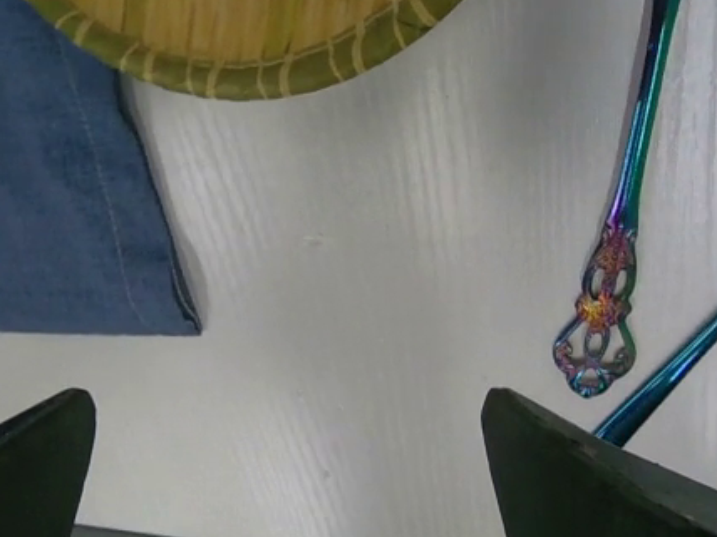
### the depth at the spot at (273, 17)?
0.185 m

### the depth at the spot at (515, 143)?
0.201 m

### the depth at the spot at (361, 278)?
0.237 m

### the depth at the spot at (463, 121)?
0.202 m

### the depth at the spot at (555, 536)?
0.109 m

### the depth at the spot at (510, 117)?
0.198 m

